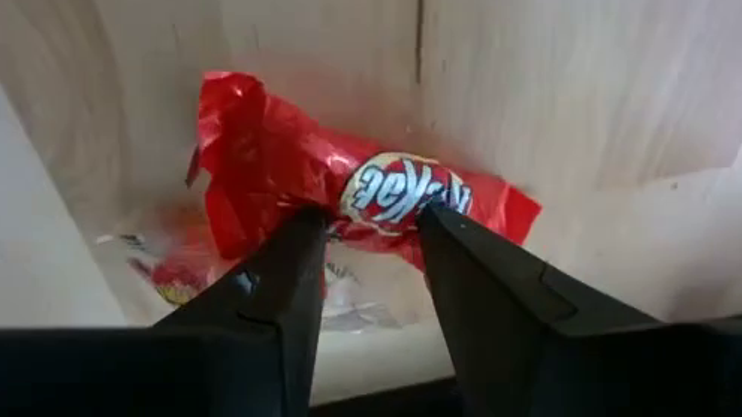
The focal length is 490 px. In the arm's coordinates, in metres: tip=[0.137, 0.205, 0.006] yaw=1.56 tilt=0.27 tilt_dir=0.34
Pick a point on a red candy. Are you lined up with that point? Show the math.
Red candy: at (284, 165)
Going straight down, the gripper lands at: (386, 227)
Gap right in the image ≈ -0.021 m
Gap up in the image ≈ 0.019 m
Image right, in the arm's axes = (cos(yaw), sin(yaw)) = (cos(1.56), sin(1.56)) = (0.011, 1.000)
Image up, in the arm's axes = (-sin(yaw), cos(yaw)) = (-1.000, 0.011)
Move = gap right * image right + gap up * image up = -0.021 * (0.011, 1.000) + 0.019 * (-1.000, 0.011) = (-0.019, -0.021) m
New position = tip + move = (0.137, 0.205) + (-0.019, -0.021) = (0.118, 0.184) m
Length of the move = sqrt((-0.019)^2 + (-0.021)^2) = 0.028 m
Lined up (within 0.02 m)? 0.028 >= 0.02, so no
